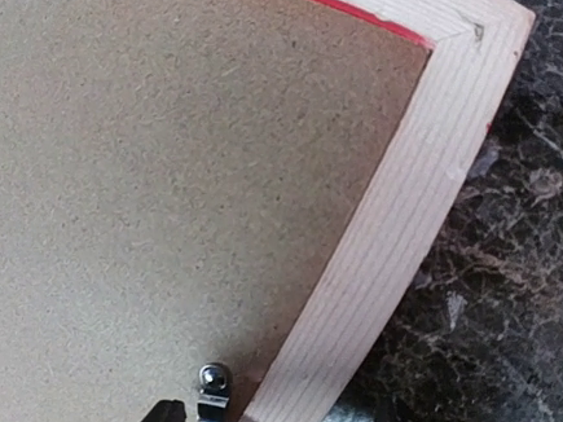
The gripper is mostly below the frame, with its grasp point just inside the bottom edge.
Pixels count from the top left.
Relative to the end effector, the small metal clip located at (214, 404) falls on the left.
